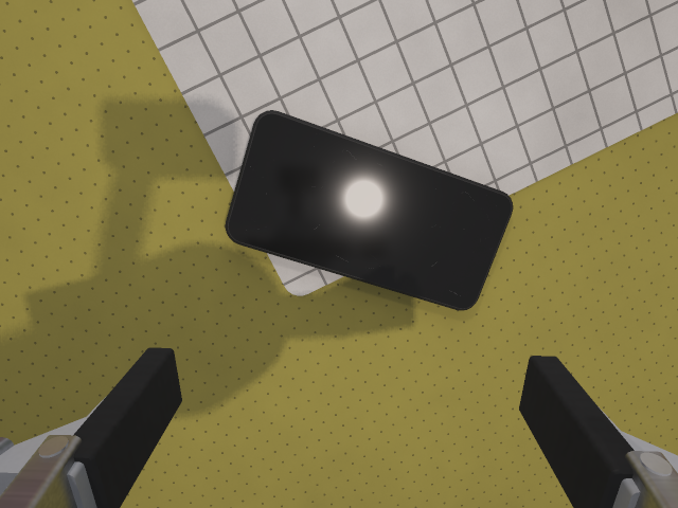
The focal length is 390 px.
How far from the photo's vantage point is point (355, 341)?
9.02 inches

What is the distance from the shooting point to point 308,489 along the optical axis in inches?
9.61

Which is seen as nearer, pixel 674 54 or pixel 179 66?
pixel 179 66

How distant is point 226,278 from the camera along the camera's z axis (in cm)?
21.5

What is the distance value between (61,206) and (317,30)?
0.16 meters

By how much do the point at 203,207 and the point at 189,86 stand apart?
6.1 cm

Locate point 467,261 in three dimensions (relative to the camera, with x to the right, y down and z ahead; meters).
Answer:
(0.072, 0.004, 0.217)

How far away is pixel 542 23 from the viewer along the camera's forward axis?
0.20 metres

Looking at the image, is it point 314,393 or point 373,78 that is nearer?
point 373,78

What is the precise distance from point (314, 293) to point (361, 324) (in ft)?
0.11

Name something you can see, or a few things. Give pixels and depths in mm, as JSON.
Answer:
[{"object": "phone", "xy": [366, 212], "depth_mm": 206}]

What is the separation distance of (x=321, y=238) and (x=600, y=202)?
16.5 cm

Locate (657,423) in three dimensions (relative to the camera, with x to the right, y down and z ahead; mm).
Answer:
(213, 114, 261)

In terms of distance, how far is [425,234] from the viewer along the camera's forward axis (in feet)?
0.69

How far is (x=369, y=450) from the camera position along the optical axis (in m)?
0.24

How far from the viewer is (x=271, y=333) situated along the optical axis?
0.22 meters

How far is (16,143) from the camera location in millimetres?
193
